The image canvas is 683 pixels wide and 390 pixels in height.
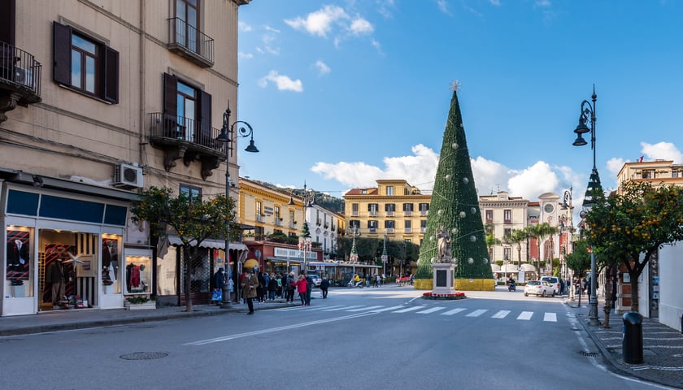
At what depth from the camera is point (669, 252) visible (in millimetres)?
20031

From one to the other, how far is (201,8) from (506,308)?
19.8 metres

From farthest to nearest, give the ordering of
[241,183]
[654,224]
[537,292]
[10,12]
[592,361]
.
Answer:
[241,183], [537,292], [10,12], [654,224], [592,361]

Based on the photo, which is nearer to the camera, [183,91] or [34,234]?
[34,234]

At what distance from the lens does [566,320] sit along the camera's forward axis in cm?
2270

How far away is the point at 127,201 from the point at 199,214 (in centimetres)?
290

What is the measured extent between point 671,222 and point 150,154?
17.7m

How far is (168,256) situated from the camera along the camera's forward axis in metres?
24.4

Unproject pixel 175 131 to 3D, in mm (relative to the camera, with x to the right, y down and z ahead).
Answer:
(-6537, -2509, 23547)

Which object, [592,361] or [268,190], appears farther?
[268,190]

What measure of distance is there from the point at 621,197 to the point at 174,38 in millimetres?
17409

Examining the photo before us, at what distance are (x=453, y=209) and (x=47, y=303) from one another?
1561 inches

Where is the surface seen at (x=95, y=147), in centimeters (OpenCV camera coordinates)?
(-832, -161, 2025)

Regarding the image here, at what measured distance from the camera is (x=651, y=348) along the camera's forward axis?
1365 cm

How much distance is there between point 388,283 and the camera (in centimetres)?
7812

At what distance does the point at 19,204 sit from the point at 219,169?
1096 cm

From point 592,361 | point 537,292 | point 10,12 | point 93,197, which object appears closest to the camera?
point 592,361

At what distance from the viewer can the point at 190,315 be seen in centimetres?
2080

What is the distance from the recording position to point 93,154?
2011 centimetres

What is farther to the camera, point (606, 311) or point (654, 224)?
point (606, 311)

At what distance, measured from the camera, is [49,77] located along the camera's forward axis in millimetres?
18359

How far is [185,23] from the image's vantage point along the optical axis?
2503 centimetres

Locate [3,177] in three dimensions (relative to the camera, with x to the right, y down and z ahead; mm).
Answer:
(-9465, -490, 16781)
